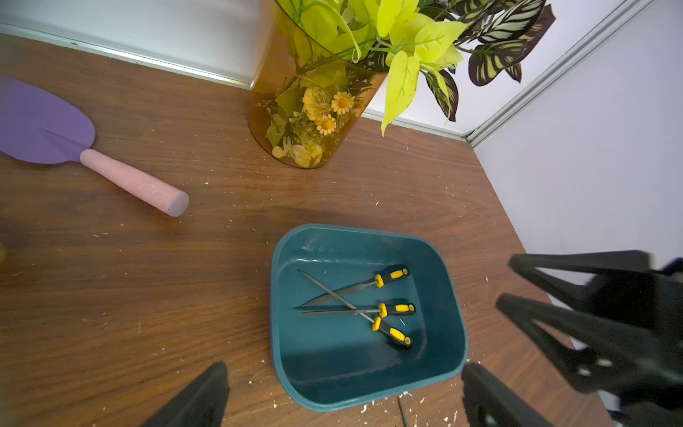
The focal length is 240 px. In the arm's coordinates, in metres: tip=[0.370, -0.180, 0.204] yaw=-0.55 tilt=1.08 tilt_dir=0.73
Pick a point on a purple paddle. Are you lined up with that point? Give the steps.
Purple paddle: at (62, 131)
Where the gripper would land, going straight down: (252, 378)
Offset right in the image: about -0.222 m
Offset up in the image: about 0.200 m
Image right, in the arm's axes = (cos(yaw), sin(yaw)) = (cos(-0.55), sin(-0.55)) = (0.853, -0.523)
Image up, in the arm's axes = (-sin(yaw), cos(yaw)) = (0.523, 0.853)
Move = offset right * image right + offset up * image up = -0.222 * (0.853, -0.523) + 0.200 * (0.523, 0.853) = (-0.085, 0.287) m
Target = tip + move = (0.370, -0.180) + (-0.085, 0.287) = (0.285, 0.107) m
Distance to move = sqrt((-0.085)^2 + 0.287^2) = 0.299 m
Lined up (within 0.02 m)? 0.299 >= 0.02, so no
